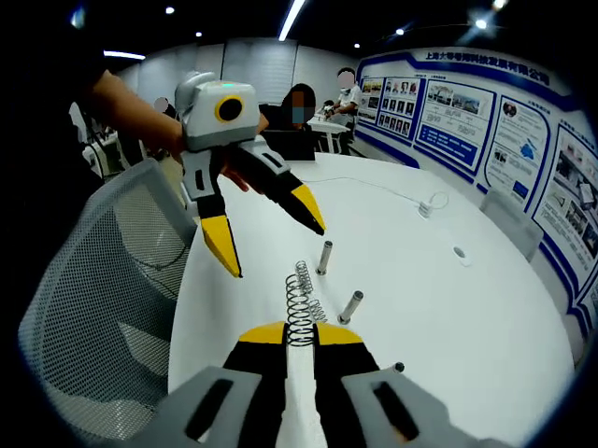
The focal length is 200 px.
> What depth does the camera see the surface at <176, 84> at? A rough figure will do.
About 2766 mm.
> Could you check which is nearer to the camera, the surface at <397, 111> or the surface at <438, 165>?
The surface at <438, 165> sits closer.
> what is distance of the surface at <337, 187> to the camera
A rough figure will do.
562 mm, roughly.
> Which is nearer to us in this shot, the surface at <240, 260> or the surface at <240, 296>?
It's the surface at <240, 296>.
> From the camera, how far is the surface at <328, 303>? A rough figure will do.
Estimated at 252 mm.
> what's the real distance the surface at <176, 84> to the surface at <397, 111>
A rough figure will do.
About 4623 mm, straight-line.
